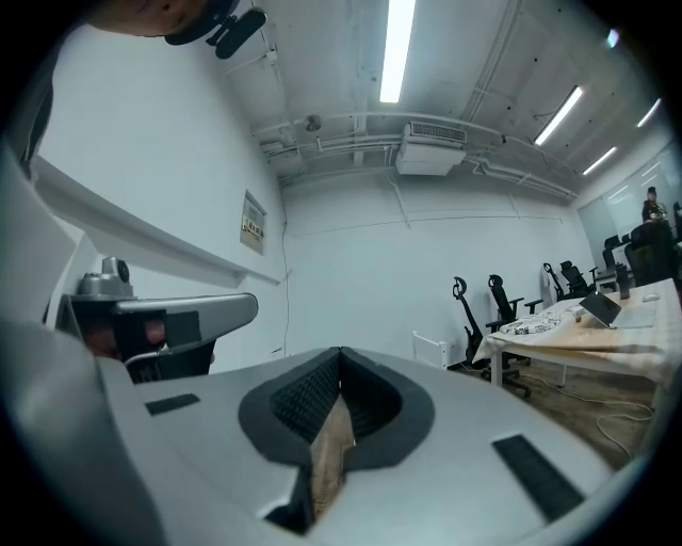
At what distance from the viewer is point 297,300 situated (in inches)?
73.74

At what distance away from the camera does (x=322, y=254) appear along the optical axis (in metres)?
1.980

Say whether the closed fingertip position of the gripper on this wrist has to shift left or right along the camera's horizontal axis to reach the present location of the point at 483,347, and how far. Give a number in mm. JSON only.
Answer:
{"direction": "right", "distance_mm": 802}

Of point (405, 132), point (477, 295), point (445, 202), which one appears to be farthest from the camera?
point (445, 202)

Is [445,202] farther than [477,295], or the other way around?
[445,202]

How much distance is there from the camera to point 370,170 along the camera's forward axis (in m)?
2.103

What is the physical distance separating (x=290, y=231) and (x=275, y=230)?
282 millimetres

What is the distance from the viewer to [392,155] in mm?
1967

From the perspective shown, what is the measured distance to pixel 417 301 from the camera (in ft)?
5.820

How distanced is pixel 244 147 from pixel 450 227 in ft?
8.537

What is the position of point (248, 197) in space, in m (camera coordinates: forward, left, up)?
(1.325, 0.865, 0.703)

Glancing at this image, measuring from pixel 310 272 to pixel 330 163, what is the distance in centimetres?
164.0

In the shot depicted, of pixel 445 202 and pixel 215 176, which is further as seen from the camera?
pixel 445 202

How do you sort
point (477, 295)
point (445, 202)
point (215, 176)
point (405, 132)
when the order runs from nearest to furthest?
point (215, 176), point (405, 132), point (477, 295), point (445, 202)

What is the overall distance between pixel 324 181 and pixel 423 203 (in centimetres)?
146.3

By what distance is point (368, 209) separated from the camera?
2.063 metres

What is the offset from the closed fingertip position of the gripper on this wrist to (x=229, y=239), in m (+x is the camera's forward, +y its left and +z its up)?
(0.890, 0.775, 0.284)

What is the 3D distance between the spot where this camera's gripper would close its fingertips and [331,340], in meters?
1.800

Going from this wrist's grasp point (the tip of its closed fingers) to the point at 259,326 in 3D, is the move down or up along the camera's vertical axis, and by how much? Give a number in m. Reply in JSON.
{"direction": "down", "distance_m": 0.443}

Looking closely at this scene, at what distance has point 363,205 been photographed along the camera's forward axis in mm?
2079

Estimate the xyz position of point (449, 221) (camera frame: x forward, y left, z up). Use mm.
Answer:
(1949, -1521, 711)

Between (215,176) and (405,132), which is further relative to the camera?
(405,132)

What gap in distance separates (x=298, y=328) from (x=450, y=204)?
269.2cm

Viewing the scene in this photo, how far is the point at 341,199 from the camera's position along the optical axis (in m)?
2.115

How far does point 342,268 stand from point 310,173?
1482 mm

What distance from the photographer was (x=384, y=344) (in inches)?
66.97

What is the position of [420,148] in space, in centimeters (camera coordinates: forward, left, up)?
(153.9, -96.2, 148.4)
